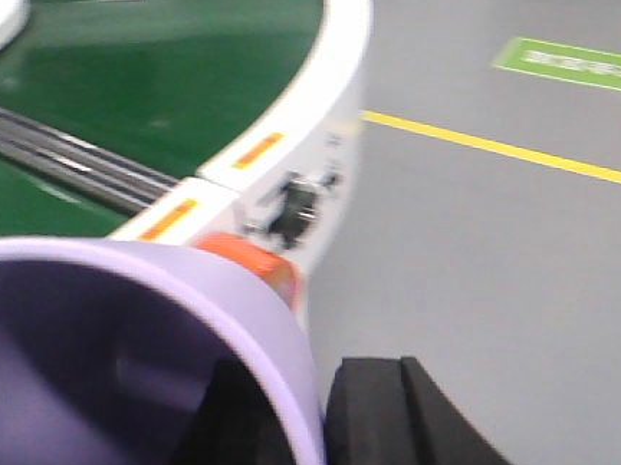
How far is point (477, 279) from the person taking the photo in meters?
1.775

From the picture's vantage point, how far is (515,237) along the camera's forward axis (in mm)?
1886

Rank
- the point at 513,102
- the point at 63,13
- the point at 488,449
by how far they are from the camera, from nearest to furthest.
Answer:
the point at 488,449 < the point at 63,13 < the point at 513,102

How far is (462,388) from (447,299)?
0.865 ft

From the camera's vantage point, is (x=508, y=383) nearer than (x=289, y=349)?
No

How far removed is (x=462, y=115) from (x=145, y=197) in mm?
1767

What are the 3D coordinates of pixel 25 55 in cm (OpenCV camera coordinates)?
(-42.1, -26.3, 104.9)

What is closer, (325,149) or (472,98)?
(325,149)

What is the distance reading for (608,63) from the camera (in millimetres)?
2587

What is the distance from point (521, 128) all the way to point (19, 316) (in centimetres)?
229.8

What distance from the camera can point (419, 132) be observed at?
229.4 centimetres

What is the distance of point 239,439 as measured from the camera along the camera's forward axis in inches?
3.75

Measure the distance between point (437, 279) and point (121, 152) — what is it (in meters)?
1.101

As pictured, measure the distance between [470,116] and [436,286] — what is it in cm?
82.4

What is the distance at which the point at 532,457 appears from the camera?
1.403 m

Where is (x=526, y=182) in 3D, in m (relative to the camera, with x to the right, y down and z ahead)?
(0.629, -0.145, 2.066)

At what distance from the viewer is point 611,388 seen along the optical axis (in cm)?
151.2

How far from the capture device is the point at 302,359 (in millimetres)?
117

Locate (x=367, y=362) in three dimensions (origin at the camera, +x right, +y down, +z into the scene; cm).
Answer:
(0.9, 2.1, 11.2)

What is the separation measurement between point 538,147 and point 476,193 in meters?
0.328

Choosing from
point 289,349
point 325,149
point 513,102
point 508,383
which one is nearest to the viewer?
point 289,349

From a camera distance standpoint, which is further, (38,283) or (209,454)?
(38,283)

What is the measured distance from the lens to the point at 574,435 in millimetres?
1432
